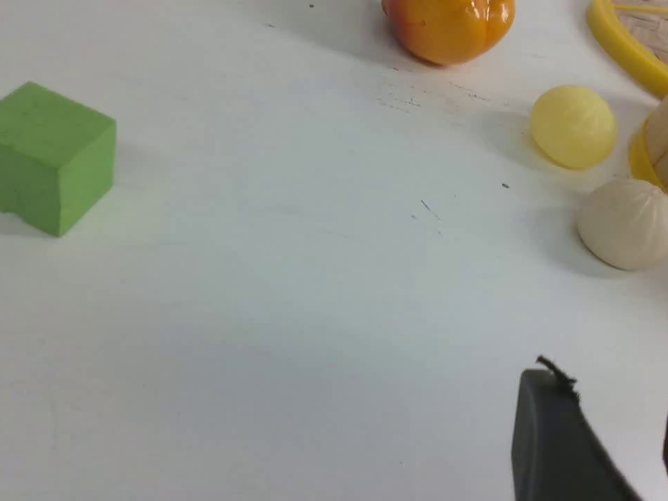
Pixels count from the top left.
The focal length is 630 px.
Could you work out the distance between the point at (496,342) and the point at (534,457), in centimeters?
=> About 17.9 centimeters apart.
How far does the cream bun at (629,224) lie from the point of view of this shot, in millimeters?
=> Roughly 308 millimeters from the viewpoint.
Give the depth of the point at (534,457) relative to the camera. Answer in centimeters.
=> The point at (534,457) sits about 9.1 centimeters away.
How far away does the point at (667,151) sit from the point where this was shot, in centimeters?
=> Looks like 37.8 centimeters.
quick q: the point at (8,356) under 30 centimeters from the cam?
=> yes
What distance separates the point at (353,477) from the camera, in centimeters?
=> 20.6 centimeters from the camera.
